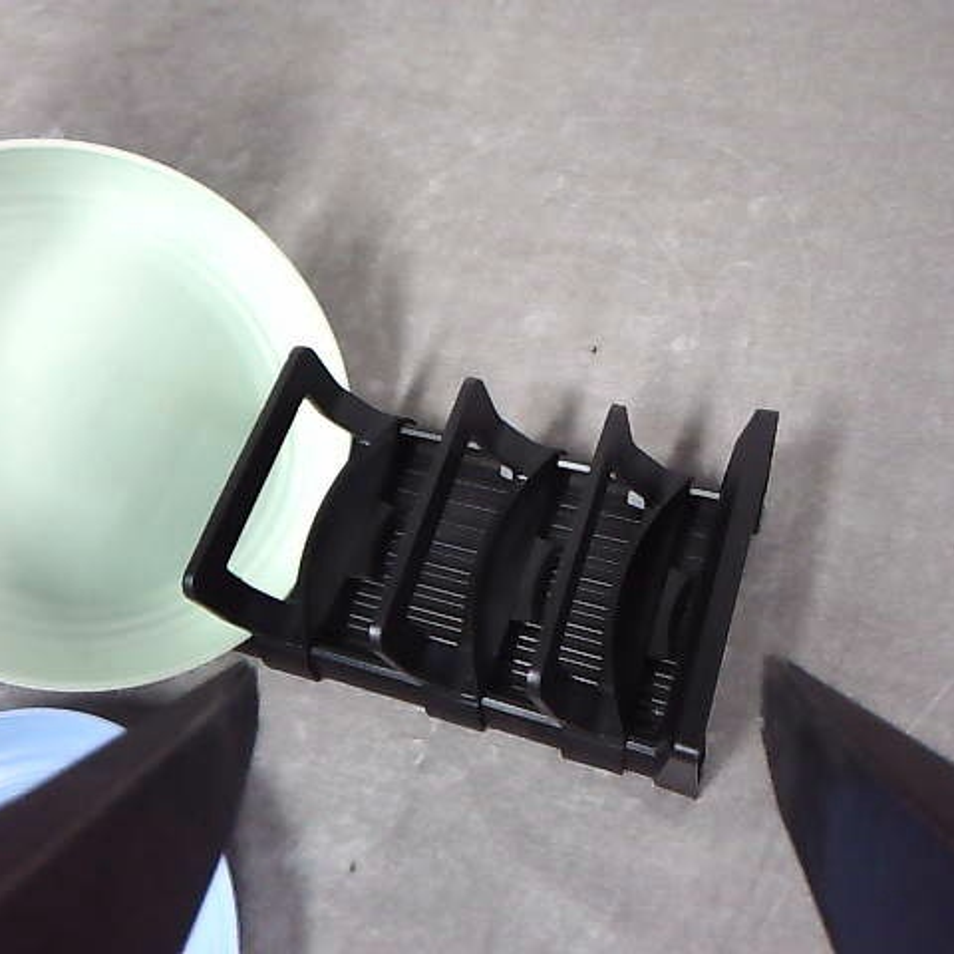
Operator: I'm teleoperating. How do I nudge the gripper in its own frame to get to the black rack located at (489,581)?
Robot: Left 0.8 centimeters, down 9.0 centimeters, forward 20.0 centimeters
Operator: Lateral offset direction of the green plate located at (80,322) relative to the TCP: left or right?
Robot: left
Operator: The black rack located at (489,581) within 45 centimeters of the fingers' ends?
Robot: Yes
